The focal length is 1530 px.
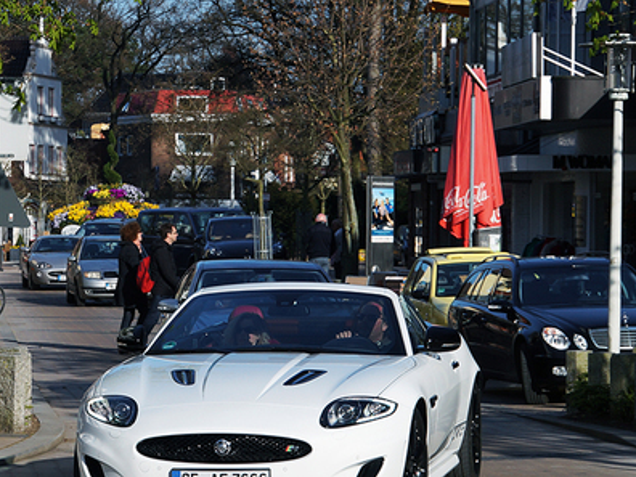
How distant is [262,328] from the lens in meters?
8.87

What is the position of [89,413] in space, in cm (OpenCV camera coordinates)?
(-115, 88, 771)

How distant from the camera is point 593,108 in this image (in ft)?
99.1

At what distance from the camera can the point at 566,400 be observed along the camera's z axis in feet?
48.5

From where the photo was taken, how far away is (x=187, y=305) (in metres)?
9.19

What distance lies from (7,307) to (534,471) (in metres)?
24.8

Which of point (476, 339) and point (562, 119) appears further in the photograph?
point (562, 119)

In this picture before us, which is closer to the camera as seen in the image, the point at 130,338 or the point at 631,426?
the point at 130,338

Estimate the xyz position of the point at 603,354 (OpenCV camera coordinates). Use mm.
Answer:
(2661, 1079, 14321)

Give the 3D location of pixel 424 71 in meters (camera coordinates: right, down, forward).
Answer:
(3.33, -5.20, 47.71)

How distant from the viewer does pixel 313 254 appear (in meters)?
34.3

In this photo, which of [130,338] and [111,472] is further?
[130,338]

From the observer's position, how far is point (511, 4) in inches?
1576

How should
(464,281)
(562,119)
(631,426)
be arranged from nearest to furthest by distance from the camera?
(631,426) < (464,281) < (562,119)

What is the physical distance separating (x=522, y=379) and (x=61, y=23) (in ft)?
19.6

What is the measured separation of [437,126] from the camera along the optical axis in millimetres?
45312

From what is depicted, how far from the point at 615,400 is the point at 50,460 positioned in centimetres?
517

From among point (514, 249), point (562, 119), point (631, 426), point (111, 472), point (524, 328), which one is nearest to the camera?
point (111, 472)

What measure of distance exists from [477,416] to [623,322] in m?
6.56

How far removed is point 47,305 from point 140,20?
37281 mm

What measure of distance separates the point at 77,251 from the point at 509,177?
12.1 m

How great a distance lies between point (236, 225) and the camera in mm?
36856

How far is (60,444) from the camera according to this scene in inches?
482
